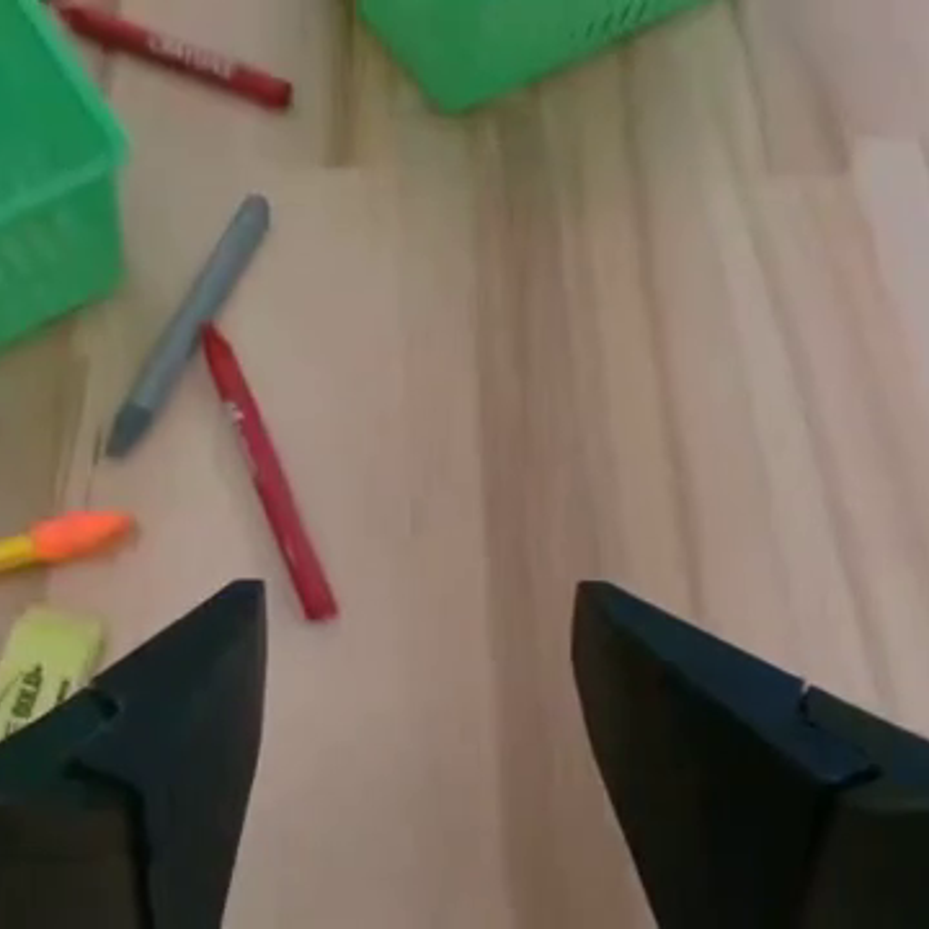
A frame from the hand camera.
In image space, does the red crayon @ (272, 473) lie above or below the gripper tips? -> above
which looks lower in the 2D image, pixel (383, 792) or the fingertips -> pixel (383, 792)
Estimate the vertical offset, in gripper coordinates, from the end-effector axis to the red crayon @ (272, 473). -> down 0.020 meters
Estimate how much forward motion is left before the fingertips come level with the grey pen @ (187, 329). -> 0.134 meters
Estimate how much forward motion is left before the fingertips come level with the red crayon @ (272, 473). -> 0.105 meters
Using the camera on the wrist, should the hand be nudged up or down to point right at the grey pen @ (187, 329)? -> up
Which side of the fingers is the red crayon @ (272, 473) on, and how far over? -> left 0.030 meters
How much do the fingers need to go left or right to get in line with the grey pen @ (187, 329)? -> left 0.055 meters
